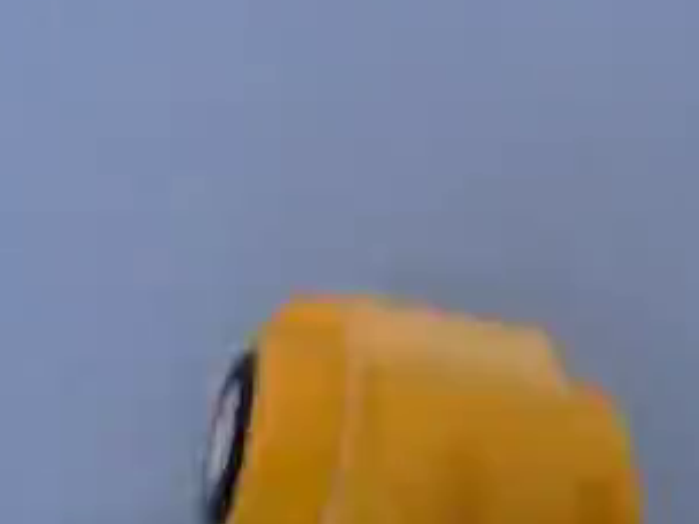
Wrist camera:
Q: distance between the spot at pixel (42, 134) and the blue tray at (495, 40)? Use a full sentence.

The Euclidean distance from the spot at pixel (42, 134) to the blue tray at (495, 40) measures 3.9in.

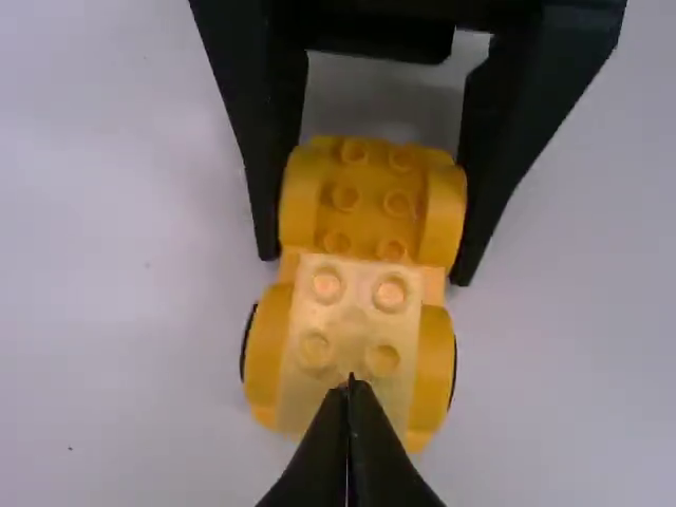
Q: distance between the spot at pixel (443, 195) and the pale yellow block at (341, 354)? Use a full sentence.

The Euclidean distance from the spot at pixel (443, 195) to the pale yellow block at (341, 354) measures 2.0in.

